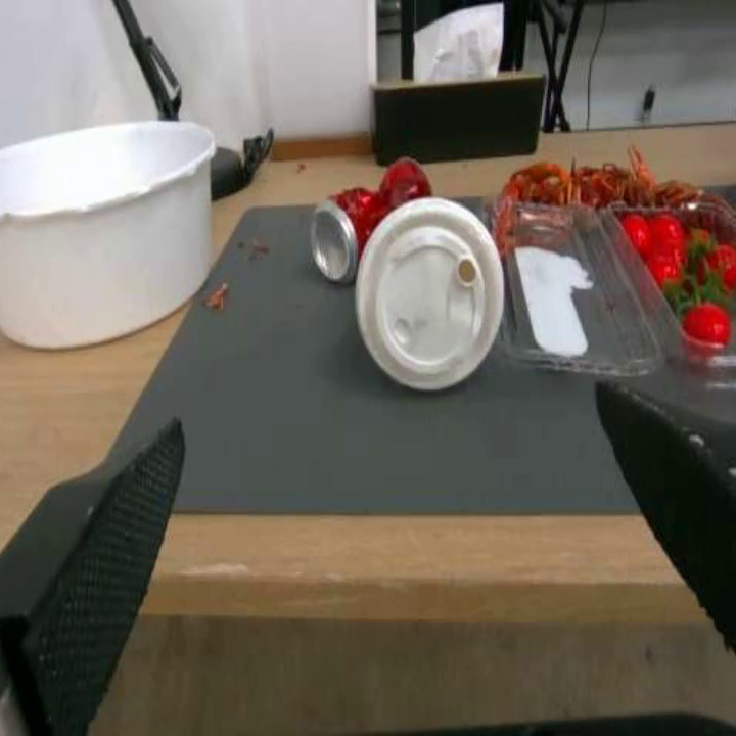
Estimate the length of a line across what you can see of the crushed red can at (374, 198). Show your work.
Real span ≈ 13.8 cm
Opposite edges: (316, 263), (411, 159)
Span in pixels = √((411 - 316)² + (263 - 159)²) = 141 px
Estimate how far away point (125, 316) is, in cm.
39.8
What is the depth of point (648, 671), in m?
0.983
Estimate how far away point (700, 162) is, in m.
0.625
